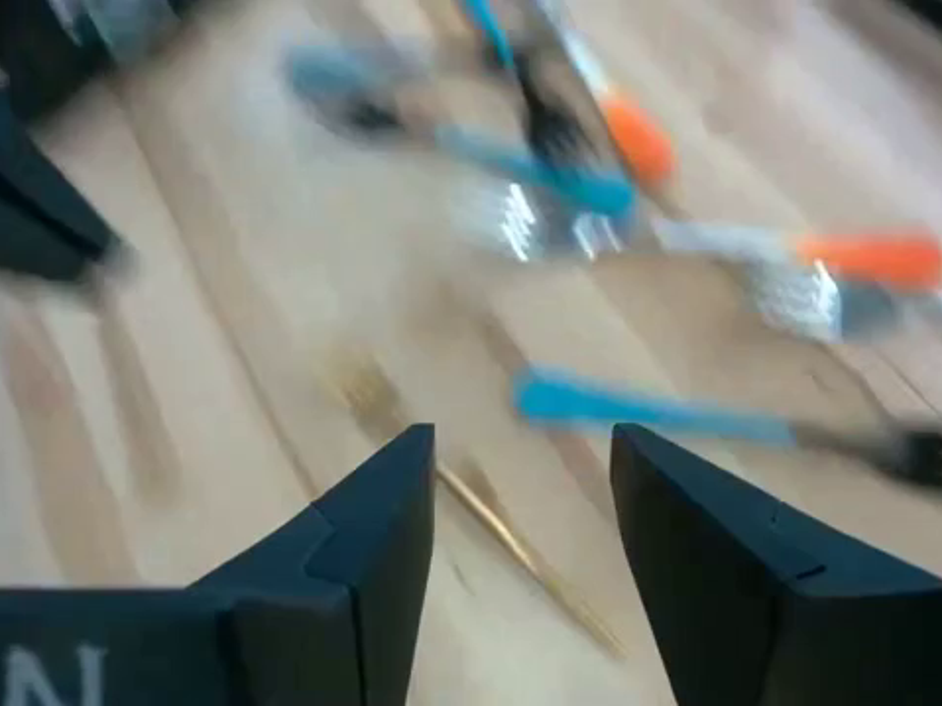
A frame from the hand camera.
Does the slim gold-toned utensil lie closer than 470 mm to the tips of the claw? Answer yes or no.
Yes
